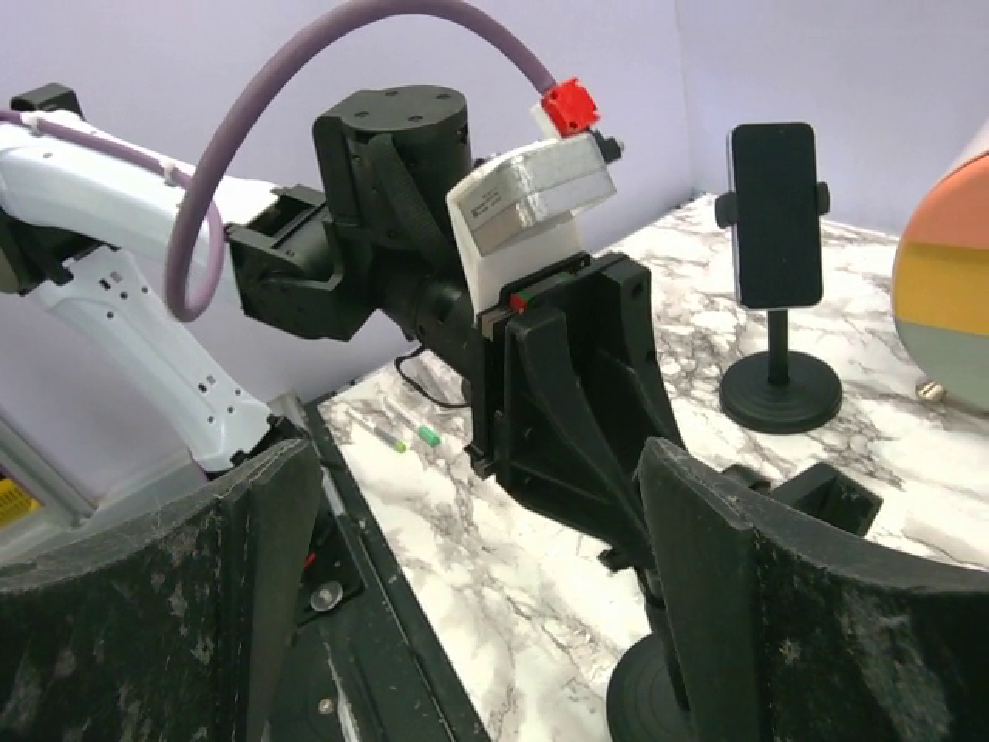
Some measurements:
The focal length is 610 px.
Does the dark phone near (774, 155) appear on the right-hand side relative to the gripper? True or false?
true

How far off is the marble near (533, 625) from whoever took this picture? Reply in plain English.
Somewhere near 0.486 meters.

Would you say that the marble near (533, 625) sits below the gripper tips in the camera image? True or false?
True.

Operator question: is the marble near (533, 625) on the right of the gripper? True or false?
true

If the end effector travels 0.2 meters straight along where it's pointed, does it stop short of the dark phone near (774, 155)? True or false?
true

